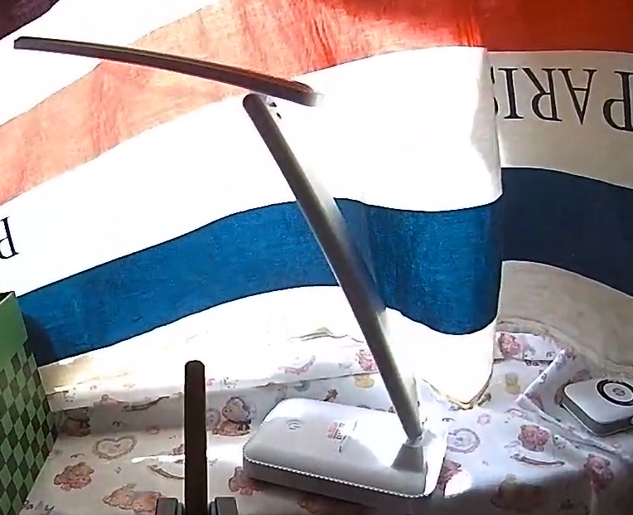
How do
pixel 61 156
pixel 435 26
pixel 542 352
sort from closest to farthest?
pixel 435 26 → pixel 61 156 → pixel 542 352

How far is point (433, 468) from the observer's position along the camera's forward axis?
0.951ft

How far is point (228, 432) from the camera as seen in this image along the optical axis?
14.52 inches

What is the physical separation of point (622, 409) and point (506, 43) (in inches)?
11.06

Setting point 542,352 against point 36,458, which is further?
point 542,352

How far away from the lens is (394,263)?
0.278m

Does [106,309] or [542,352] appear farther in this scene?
[542,352]

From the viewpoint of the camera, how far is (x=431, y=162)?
0.244 meters

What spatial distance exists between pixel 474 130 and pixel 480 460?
0.219m

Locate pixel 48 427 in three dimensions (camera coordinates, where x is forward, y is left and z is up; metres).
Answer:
(0.348, 0.212, -0.131)

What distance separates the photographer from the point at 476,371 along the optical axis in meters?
0.272

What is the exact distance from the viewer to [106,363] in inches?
14.66

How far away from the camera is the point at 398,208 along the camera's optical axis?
261 millimetres

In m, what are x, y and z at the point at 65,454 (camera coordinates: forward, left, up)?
(0.340, 0.195, -0.150)

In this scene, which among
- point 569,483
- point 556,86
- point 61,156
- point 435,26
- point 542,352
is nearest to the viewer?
point 435,26

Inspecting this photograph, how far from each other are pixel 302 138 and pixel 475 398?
17.2 cm

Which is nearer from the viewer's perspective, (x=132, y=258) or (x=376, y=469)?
(x=376, y=469)

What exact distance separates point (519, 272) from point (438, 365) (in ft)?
0.375

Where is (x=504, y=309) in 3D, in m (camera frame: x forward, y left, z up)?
(0.356, -0.139, -0.031)

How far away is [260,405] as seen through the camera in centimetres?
38.2

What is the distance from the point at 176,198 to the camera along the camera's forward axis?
345 millimetres

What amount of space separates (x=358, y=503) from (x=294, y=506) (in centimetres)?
4.1

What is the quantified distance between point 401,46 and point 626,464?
31.7 cm
